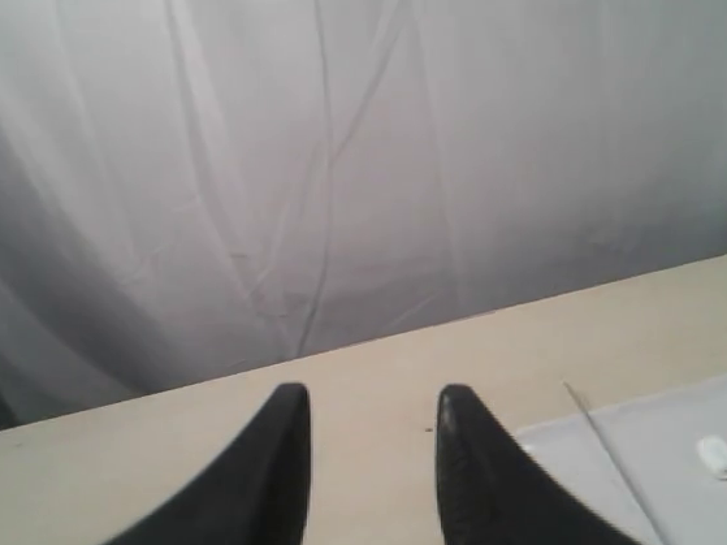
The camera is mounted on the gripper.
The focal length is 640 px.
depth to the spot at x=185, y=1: 69.9cm
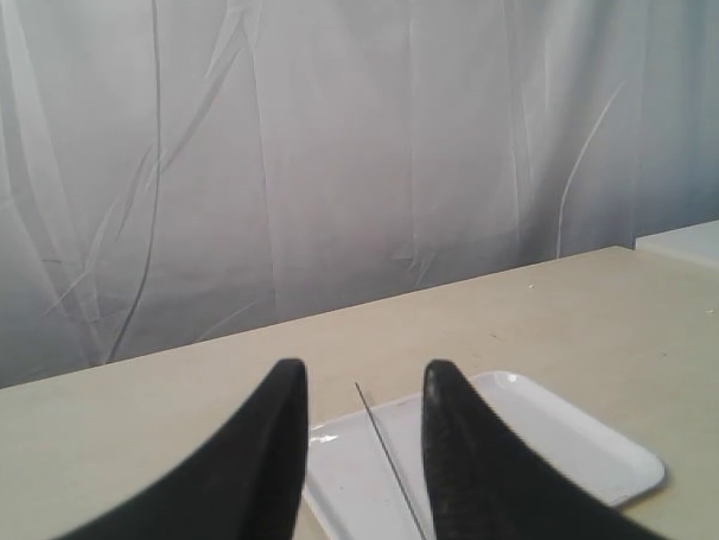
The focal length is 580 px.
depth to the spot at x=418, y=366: 64.0cm
